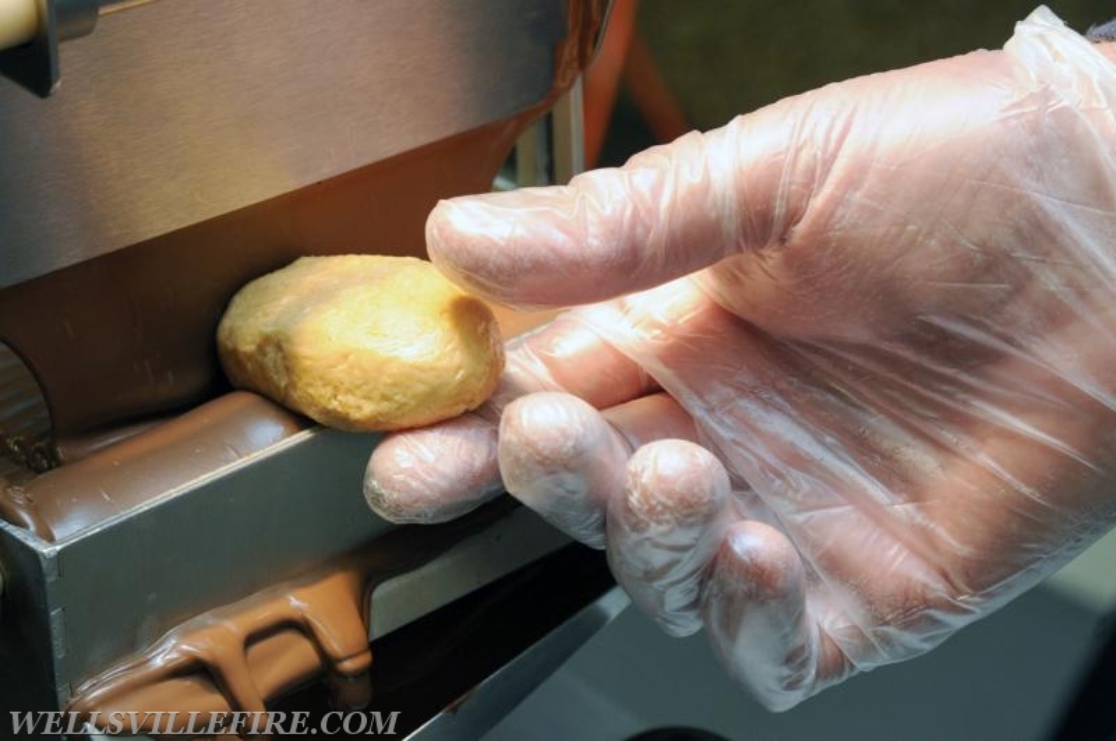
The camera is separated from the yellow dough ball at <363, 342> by 38.5 centimetres.
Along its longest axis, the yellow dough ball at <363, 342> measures 6.0 centimetres.
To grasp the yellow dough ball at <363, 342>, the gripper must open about 3.6 centimetres.
